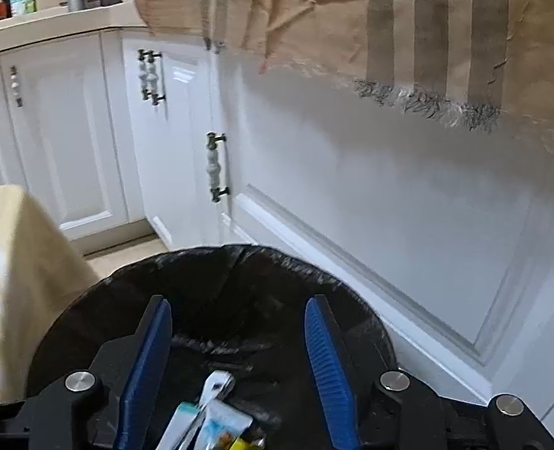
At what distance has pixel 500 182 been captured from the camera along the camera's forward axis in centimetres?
25.6

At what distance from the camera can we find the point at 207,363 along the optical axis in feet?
1.247

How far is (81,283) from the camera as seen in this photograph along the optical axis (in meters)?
0.398

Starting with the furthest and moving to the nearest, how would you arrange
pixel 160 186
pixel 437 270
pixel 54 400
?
pixel 160 186
pixel 437 270
pixel 54 400

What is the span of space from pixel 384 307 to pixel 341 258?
79 mm

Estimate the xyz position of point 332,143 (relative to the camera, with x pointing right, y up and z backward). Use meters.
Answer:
(0.059, 0.084, -0.402)

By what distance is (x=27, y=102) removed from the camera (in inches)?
34.88

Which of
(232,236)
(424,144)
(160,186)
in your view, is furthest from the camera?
(160,186)

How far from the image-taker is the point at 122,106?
1060mm

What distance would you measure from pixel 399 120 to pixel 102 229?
1.131m

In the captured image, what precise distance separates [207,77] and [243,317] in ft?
1.265

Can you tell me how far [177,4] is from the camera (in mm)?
461

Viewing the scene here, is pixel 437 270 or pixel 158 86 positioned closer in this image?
pixel 437 270

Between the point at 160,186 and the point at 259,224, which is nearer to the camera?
the point at 259,224

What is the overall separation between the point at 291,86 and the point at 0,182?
37.76 inches

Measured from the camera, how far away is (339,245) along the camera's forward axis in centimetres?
44.5

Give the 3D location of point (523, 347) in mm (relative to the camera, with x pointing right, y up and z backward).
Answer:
(206, -102, -270)

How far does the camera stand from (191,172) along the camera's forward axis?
772 millimetres

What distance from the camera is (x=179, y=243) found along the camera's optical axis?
1.010 meters

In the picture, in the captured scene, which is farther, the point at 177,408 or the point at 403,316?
the point at 403,316

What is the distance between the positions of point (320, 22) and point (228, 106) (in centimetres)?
30.2

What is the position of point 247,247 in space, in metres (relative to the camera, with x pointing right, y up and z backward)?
(-0.028, -0.021, -0.376)

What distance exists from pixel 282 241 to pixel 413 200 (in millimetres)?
241
